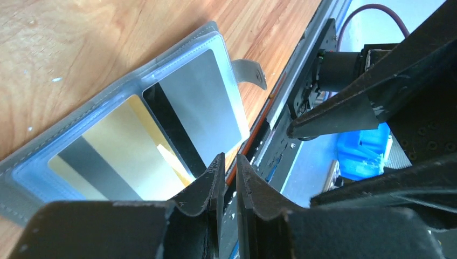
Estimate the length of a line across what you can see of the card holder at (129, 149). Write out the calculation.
Real size ~ 16.9 cm
Opposite edges: (22, 224), (253, 61)
Size in the image = sqrt((253 - 22)**2 + (224 - 61)**2) = 283 px
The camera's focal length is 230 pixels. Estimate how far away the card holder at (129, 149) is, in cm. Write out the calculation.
Distance = focal length * real size / size in the image = 230 * 16.9 / 283 = 13.7 cm
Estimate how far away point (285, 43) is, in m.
0.287
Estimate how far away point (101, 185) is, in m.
0.124
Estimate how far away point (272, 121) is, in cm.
30.1
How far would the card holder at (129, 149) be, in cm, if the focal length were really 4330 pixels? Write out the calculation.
Distance = focal length * real size / size in the image = 4330 * 16.9 / 283 = 258.6 cm
